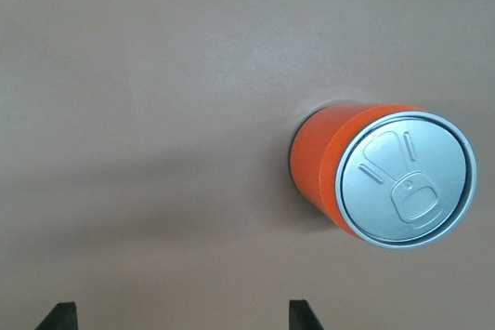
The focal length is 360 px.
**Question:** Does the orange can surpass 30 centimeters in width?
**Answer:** No

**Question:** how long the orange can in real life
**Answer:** 24.6 centimeters

